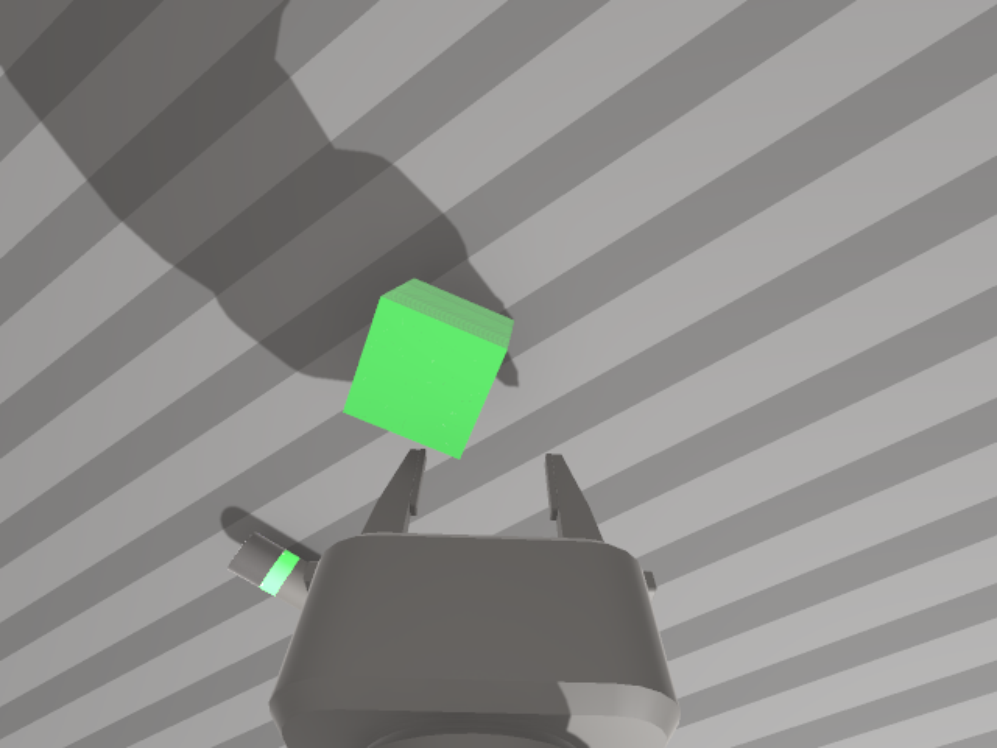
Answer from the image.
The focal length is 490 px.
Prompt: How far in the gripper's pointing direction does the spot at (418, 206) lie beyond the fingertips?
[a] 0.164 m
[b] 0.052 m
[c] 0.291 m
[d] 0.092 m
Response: b

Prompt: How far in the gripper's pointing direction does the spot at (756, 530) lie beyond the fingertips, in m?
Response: 0.007 m.

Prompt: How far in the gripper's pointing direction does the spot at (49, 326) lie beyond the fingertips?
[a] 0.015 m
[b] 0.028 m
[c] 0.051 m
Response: c

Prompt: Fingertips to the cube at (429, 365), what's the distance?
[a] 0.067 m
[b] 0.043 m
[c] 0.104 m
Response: b

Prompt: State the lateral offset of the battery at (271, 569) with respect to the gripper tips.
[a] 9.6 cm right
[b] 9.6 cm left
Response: b

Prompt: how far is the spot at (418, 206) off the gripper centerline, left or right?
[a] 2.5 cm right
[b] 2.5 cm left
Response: b

